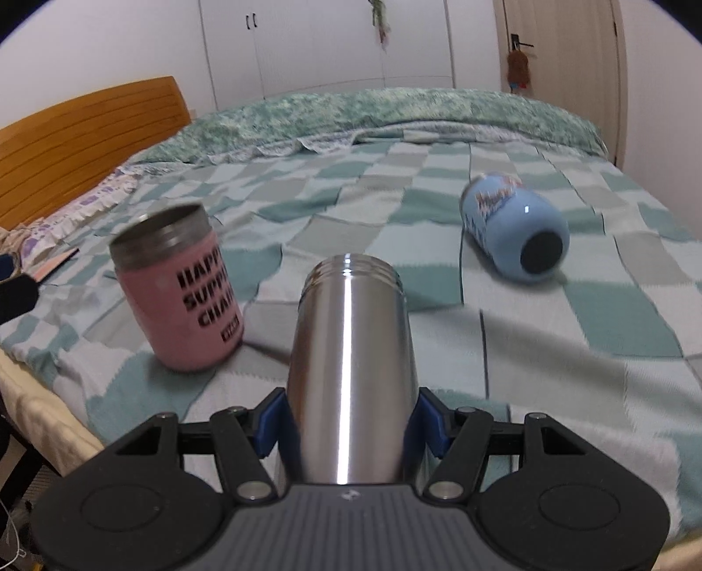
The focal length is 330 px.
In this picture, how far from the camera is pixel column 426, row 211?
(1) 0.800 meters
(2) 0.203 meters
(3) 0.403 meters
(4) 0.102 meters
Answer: (3)
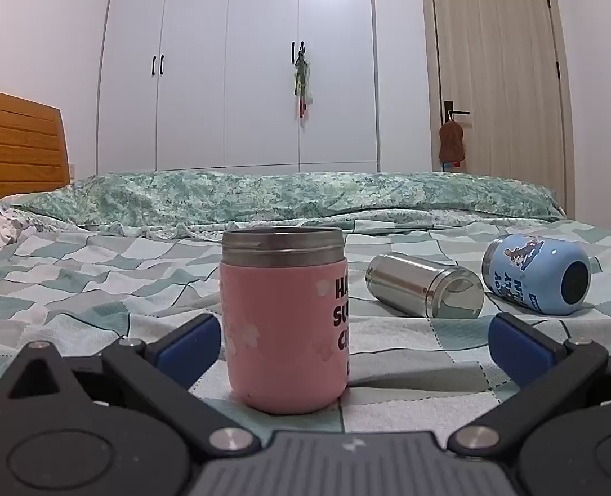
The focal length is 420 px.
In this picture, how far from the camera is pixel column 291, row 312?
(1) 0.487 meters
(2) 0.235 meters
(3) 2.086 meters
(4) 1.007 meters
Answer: (2)
